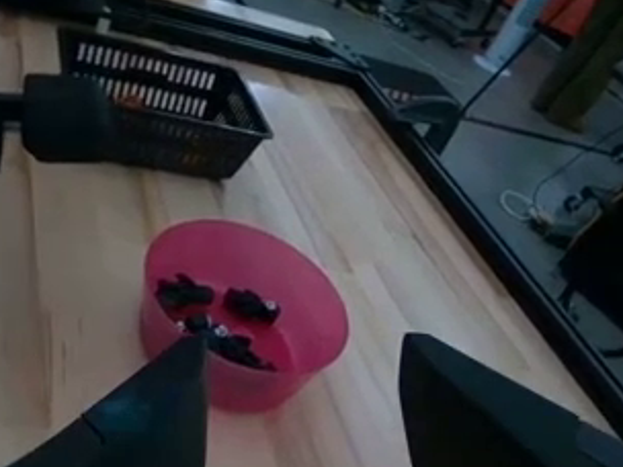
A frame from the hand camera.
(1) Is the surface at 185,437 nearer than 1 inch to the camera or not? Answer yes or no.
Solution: No.
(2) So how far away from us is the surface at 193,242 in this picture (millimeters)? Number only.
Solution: 394
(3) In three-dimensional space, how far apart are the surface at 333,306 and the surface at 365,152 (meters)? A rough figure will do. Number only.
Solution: 0.33
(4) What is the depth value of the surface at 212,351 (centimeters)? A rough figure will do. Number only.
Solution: 34
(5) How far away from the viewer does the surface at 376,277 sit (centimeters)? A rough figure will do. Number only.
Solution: 52
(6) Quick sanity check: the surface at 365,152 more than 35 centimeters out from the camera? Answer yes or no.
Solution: Yes.
